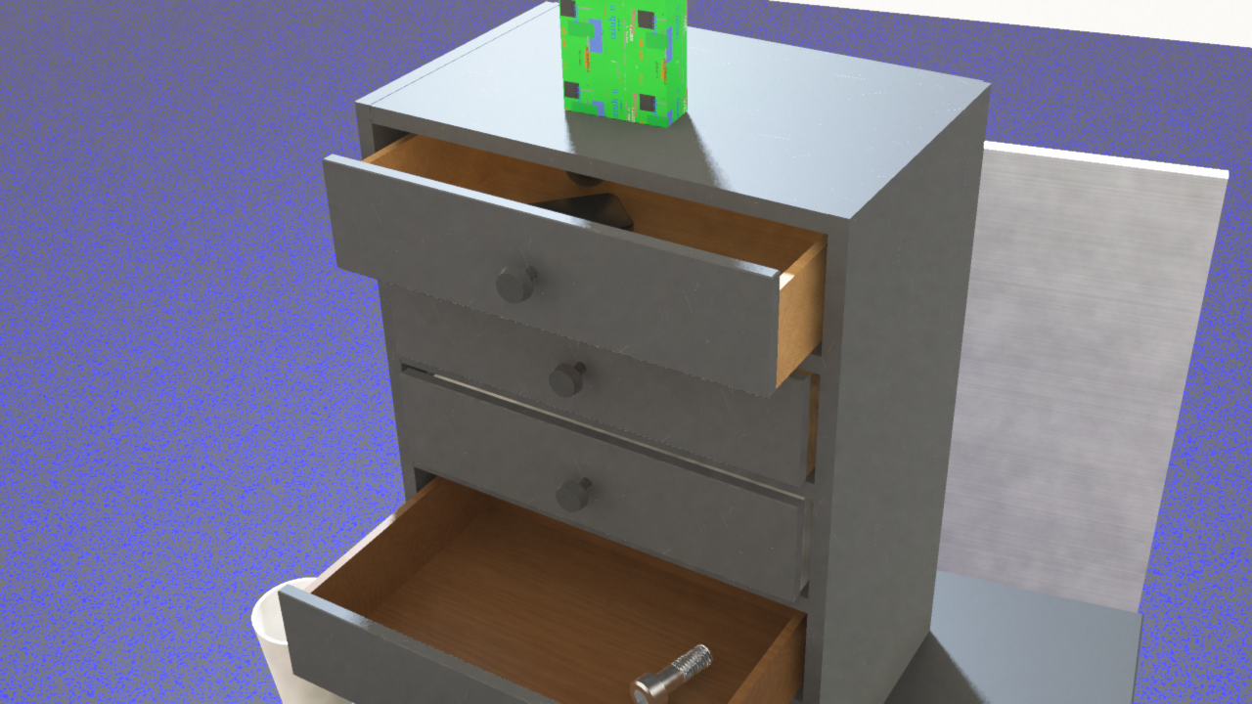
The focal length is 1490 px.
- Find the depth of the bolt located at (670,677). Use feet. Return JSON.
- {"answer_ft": 4.0}
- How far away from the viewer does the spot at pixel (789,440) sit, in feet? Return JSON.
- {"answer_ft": 3.6}
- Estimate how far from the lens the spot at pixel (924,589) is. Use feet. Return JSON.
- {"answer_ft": 4.7}
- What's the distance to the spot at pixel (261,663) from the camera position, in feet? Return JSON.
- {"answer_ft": 9.2}
